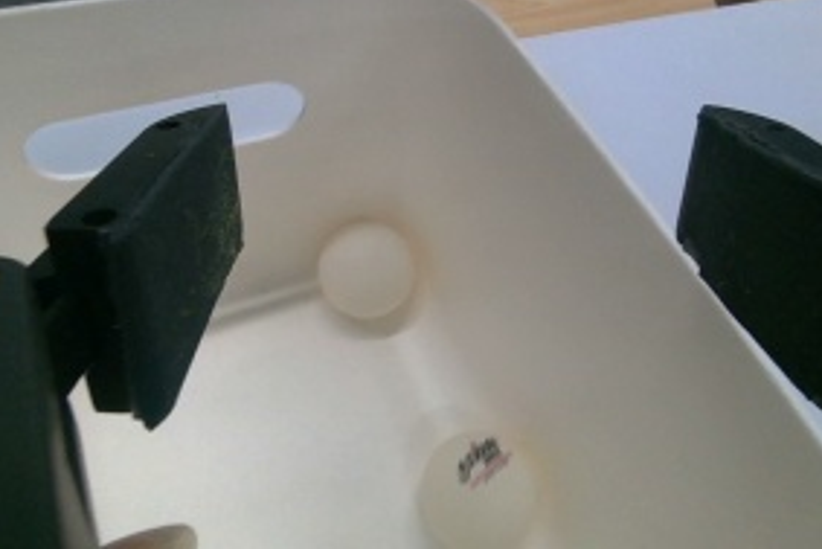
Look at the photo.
The width across the white ball @ (367,268) works out to 4.1 centimetres.
In the depth comparison of the white ball @ (367,268) and the white bin @ (559,350), the closer one is the white bin.
The straight-line distance between the white ball @ (367,268) and the white bin @ (559,350) is 10.8 centimetres.
